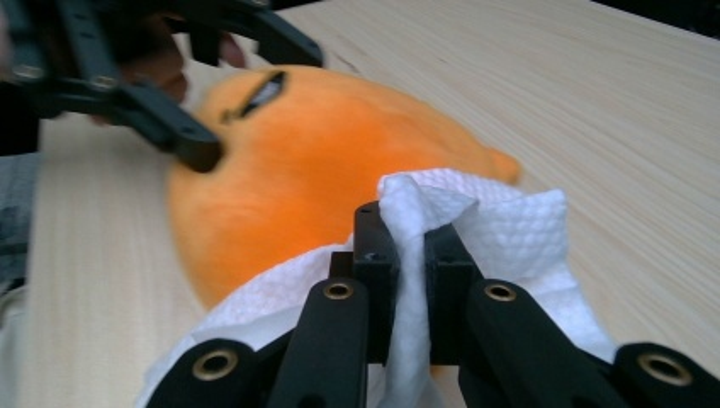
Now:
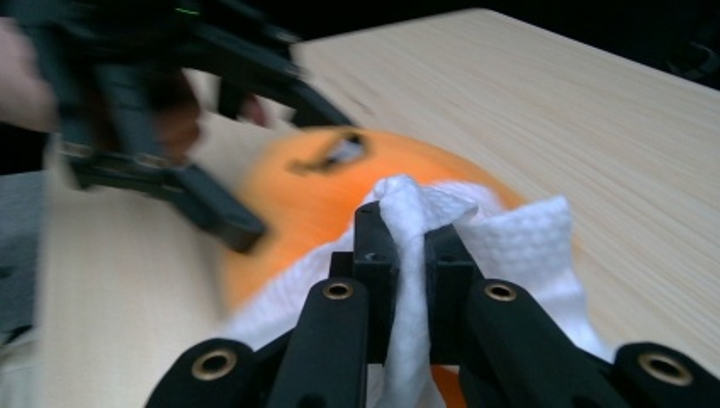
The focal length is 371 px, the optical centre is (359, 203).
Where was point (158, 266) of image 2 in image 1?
[141, 209]
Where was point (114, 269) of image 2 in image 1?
[100, 213]
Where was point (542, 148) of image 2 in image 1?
[526, 100]
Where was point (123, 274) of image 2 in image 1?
[108, 217]
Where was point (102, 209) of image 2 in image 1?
[91, 161]
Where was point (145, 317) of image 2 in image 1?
[127, 253]
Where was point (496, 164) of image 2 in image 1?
[478, 115]
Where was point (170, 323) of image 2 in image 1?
[150, 259]
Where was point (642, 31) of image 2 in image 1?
out of view
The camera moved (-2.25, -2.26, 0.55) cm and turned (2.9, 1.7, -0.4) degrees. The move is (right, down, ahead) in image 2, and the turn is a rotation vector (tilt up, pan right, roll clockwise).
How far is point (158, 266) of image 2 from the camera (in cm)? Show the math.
Match in image 1: (141, 209)
Lens distortion: small
Corrected for the turn = (141, 209) rotated by (-2.9, -1.7, 0.4) degrees = (125, 227)
Shift in y = 227 - 266 = -39 px
Pixels from centre = 227 - 203 = 24 px
Depth = (focal length × move down - pixels from centre × move ahead) / shift = (371 × (-2.26) - 24 × 0.55) / (-39) = (-838.46 - 13.2) / (-39) = -851.66 / (-39) = 21.8 cm
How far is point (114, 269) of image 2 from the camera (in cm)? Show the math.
Match in image 1: (100, 213)
Lens distortion: small
Corrected for the turn = (100, 213) rotated by (-2.9, -1.7, 0.4) degrees = (82, 230)
Shift in y = 230 - 269 = -39 px
Pixels from centre = 230 - 203 = 27 px
Depth = (focal length × move down - pixels from centre × move ahead) / shift = (371 × (-2.26) - 27 × 0.55) / (-39) = (-838.46 - 14.85) / (-39) = -853.31 / (-39) = 21.9 cm
